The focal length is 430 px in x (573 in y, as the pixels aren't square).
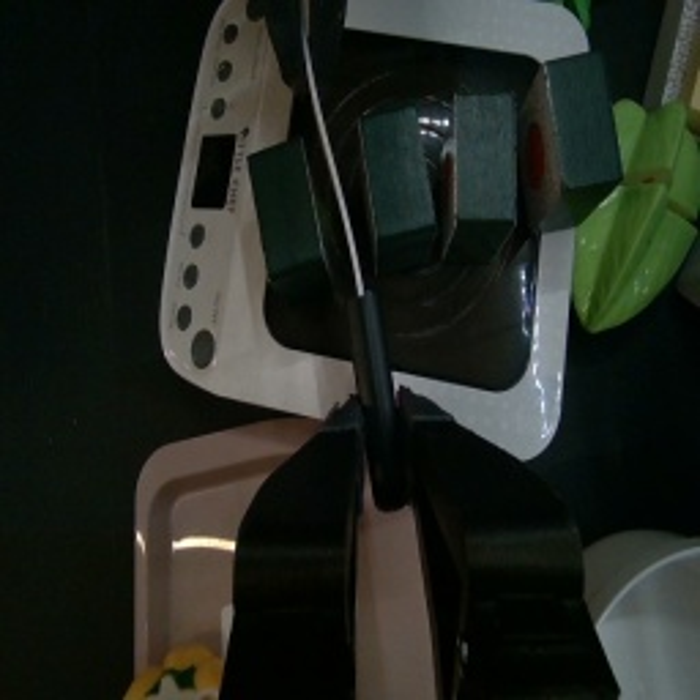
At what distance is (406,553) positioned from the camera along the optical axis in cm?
19.4

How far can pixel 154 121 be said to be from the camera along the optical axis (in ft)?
0.747

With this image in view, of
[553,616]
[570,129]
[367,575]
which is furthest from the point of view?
[367,575]

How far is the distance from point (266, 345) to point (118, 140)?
129 mm

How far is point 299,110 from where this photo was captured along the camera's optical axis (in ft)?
0.621

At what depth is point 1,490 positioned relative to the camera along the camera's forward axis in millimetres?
205

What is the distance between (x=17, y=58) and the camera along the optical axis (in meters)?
0.235

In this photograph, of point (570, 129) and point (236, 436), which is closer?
point (570, 129)

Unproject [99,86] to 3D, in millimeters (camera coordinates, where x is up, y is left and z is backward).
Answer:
(107, 138, -232)

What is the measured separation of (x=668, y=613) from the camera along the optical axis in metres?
0.187

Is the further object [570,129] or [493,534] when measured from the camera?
[570,129]

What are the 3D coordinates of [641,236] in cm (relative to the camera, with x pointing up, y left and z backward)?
(3.4, -11.8, -17.3)

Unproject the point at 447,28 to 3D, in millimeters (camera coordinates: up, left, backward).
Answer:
(109, -43, -195)

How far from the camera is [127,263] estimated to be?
0.715 ft

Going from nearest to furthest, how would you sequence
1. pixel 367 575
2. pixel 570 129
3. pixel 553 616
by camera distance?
pixel 553 616 < pixel 570 129 < pixel 367 575

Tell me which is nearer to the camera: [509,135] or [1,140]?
[509,135]

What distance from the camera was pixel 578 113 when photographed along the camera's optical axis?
0.152 meters

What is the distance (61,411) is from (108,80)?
0.135 m

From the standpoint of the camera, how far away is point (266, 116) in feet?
0.621

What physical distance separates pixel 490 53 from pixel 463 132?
2.39 inches

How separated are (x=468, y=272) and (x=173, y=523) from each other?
15.9 cm

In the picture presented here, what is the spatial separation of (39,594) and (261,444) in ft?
0.385

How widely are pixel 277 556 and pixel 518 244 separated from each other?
15.0cm
